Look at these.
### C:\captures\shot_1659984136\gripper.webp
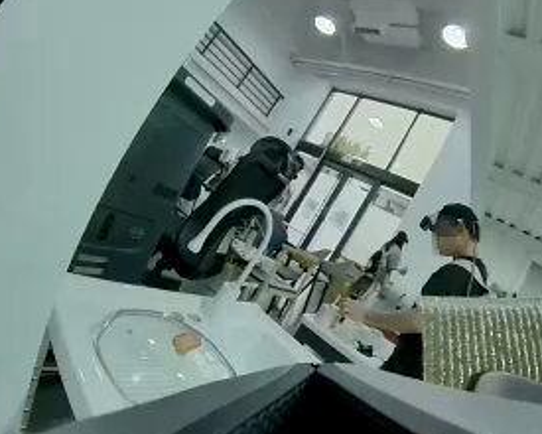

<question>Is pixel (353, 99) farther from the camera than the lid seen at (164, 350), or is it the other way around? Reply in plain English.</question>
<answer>Farther: pixel (353, 99)</answer>
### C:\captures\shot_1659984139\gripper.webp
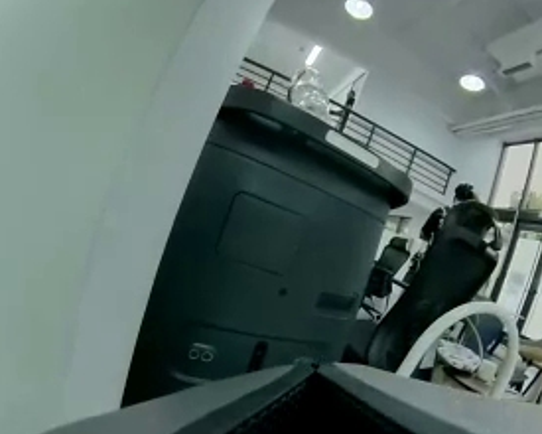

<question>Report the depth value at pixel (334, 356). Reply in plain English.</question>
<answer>About 0.69 metres from the camera.</answer>
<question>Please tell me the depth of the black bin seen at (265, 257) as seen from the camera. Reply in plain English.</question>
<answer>I'd estimate 0.57 metres.</answer>
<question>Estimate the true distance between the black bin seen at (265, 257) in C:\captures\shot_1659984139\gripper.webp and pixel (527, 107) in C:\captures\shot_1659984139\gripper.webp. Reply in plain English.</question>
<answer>Estimated: 6.26 metres.</answer>
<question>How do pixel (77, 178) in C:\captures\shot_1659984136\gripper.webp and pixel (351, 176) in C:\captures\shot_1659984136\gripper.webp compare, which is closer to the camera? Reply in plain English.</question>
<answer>Pixel (77, 178) in C:\captures\shot_1659984136\gripper.webp sits closer.</answer>
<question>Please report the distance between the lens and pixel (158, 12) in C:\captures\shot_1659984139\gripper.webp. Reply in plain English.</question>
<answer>Roughly 0.13 metres from the viewpoint.</answer>
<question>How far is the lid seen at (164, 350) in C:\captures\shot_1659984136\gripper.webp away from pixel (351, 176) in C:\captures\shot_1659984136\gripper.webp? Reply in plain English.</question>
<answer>approx 5.94 metres</answer>
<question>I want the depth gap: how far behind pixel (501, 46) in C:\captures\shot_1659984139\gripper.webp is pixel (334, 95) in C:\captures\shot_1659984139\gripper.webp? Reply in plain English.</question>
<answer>Around 2.14 metres, I think.</answer>
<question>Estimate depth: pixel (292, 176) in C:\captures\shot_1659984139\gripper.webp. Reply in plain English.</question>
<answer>The depth is 0.57 metres.</answer>
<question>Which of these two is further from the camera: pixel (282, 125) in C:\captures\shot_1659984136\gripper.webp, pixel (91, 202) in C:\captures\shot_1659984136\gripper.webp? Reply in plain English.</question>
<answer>Pixel (282, 125) in C:\captures\shot_1659984136\gripper.webp is deeper.</answer>
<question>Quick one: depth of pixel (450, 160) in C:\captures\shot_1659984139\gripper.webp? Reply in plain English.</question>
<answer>Its depth is about 5.97 metres.</answer>
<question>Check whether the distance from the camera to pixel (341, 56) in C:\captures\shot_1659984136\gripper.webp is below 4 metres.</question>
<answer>no</answer>
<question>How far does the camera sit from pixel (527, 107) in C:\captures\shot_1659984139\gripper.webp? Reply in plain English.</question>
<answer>Roughly 4.10 metres.</answer>
